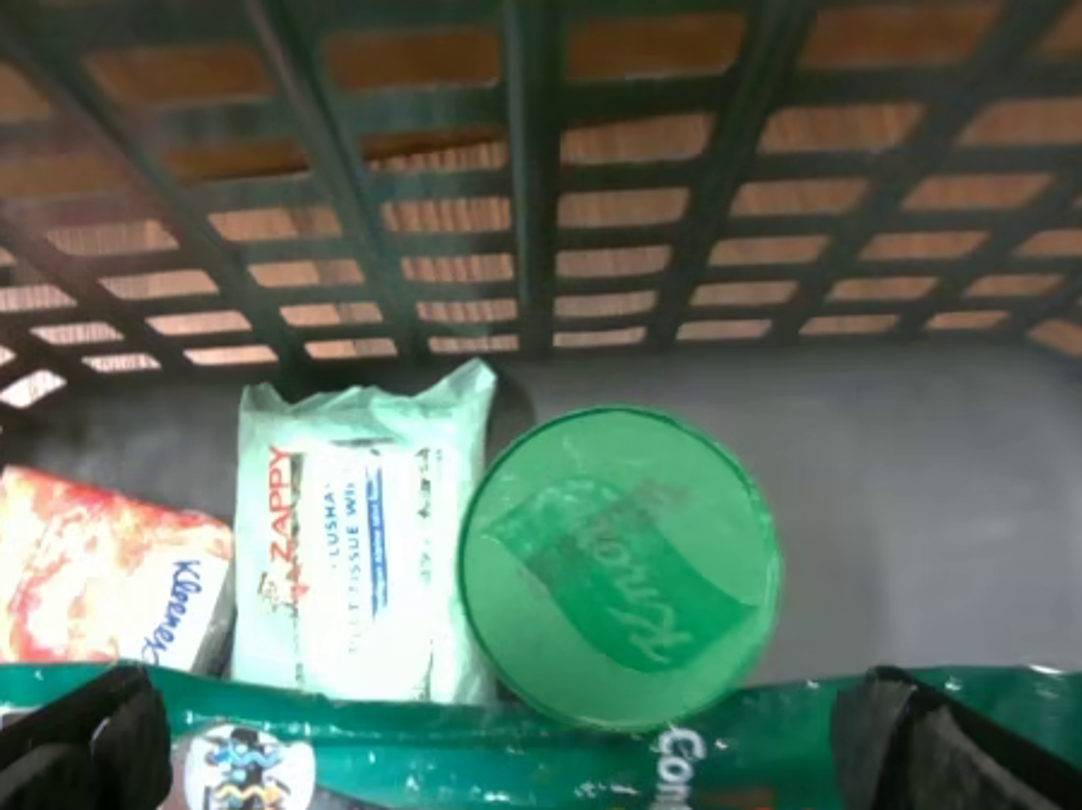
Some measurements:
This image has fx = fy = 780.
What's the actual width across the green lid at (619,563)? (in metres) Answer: 0.063
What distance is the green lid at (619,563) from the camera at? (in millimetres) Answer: 156
